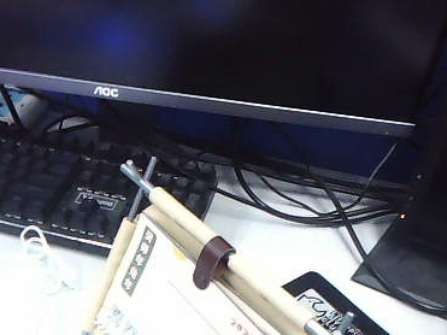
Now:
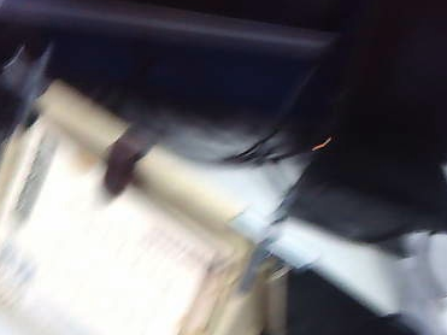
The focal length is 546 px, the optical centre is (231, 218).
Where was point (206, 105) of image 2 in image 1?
[296, 163]
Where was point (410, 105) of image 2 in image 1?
out of view
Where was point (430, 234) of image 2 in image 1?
out of view
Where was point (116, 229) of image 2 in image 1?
[205, 314]
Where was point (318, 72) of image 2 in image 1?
[405, 141]
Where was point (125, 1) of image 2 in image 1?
[226, 89]
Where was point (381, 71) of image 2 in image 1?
out of view
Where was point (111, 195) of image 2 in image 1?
[203, 285]
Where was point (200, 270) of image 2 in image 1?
out of view
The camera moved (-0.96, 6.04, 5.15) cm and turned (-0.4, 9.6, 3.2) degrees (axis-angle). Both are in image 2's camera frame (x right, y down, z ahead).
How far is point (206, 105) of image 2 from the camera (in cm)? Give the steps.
Same point in image 1: (296, 163)
Lens distortion: small
Corrected for the turn = (296, 163) rotated by (0.4, -9.6, -3.2) degrees = (201, 158)
Disparity in y = 158 - 105 = 53 px
Pixels from centre = 158 - 218 = -60 px
Depth = (focal length × move down - pixels from centre × move ahead) / disparity = (546 × 6.04 - (-60) × 5.15) / 53 = (3297.84 - (-309)) / 53 = 3606.84 / 53 = 68.1 cm
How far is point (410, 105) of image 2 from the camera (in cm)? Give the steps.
Same point in image 1: out of view, so can't triangulate
Depth by eye ≈ 50.1 cm
